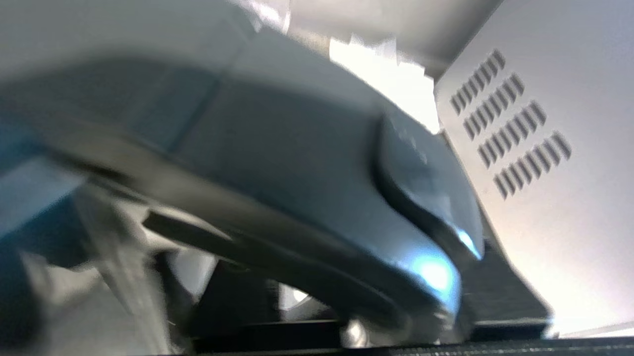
the spot at (630, 147) depth estimate:
18 cm
